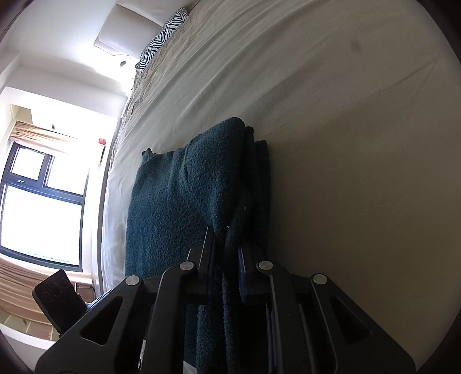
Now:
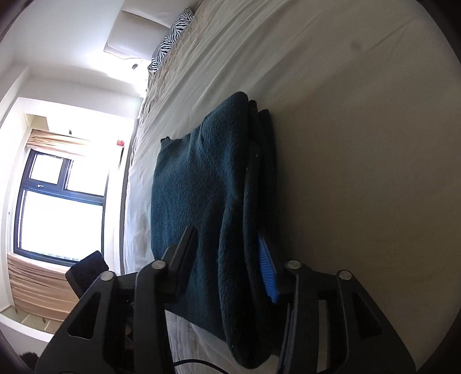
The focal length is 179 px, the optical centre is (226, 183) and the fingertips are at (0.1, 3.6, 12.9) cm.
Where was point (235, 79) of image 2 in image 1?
[228, 92]
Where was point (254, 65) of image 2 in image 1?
[255, 79]
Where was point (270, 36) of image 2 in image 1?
[277, 48]
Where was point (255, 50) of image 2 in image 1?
[257, 62]
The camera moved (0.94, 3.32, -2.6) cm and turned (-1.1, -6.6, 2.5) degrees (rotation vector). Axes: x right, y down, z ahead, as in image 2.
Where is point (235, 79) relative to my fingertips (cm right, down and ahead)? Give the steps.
Match in image 1: (228, 92)
Lens distortion: too large to triangulate
Depth by eye ≈ 24.5 cm
Right of the camera ≈ 1.3 cm
Down from the camera ≈ -16.3 cm
From the fingertips = (right, down, depth) - fingertips = (1.3, -16.3, 24.5) - (0.1, 3.6, 12.9) = (1.2, -19.9, 11.6) cm
Between the fingers? no
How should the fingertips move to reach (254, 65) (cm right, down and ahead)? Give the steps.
Match in image 1: (255, 79)
Lens distortion: too large to triangulate
Depth by eye ≈ 21.4 cm
Right of the camera ≈ 4.0 cm
Down from the camera ≈ -17.0 cm
From the fingertips = (right, down, depth) - fingertips = (4.0, -17.0, 21.4) - (0.1, 3.6, 12.9) = (3.9, -20.6, 8.5) cm
Between the fingers? no
